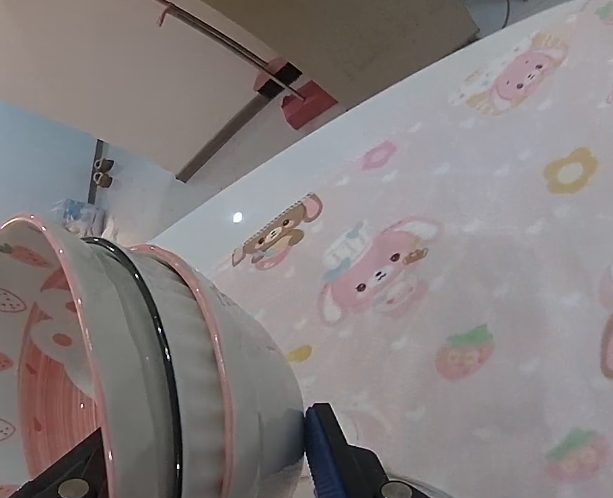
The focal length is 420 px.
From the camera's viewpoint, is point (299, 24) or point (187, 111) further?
point (187, 111)

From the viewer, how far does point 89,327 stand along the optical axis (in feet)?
0.221

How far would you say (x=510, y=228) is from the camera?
0.687 ft

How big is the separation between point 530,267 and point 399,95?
0.165 metres

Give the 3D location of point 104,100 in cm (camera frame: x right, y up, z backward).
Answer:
(-81.5, 65.9, -152.1)

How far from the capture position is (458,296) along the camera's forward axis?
217mm

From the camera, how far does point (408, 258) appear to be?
0.807ft

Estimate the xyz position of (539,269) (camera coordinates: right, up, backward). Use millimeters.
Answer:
(123, -7, -191)

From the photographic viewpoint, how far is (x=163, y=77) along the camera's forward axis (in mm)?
1508

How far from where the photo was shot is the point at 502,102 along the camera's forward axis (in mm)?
235

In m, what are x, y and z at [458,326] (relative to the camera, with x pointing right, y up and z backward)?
(0.083, -0.039, -0.211)

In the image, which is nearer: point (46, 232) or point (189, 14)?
point (46, 232)

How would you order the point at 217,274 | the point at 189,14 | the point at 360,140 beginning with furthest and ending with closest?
1. the point at 189,14
2. the point at 217,274
3. the point at 360,140

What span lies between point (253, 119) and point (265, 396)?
1.827 metres

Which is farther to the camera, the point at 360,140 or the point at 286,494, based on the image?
the point at 360,140

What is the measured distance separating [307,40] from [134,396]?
114.5cm

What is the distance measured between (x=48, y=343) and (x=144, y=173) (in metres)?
2.562

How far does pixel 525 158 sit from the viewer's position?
0.215m

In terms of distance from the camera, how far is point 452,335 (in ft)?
0.691

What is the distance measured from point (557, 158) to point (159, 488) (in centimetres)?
24.1

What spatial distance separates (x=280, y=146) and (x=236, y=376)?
1566mm

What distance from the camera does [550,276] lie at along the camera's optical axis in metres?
0.186

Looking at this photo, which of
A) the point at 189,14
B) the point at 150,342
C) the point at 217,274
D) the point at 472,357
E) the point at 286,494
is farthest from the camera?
the point at 189,14
